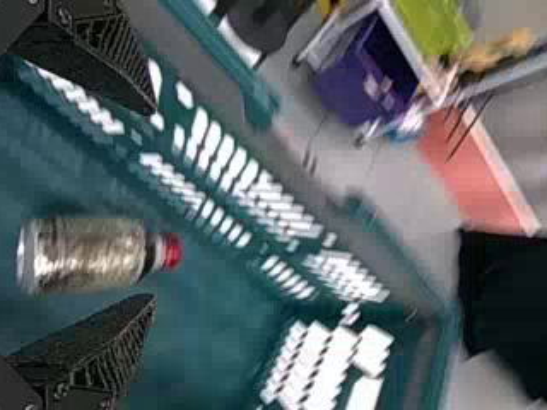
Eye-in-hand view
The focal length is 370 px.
I need to know: is point (494, 168) nearer the camera than point (180, 303) is? (Y/N) Answer: N.
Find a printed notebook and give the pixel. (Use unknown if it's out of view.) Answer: unknown
Is a red cap visible? (Y/N) Answer: Y.
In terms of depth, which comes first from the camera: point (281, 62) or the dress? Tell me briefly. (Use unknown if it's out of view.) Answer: unknown
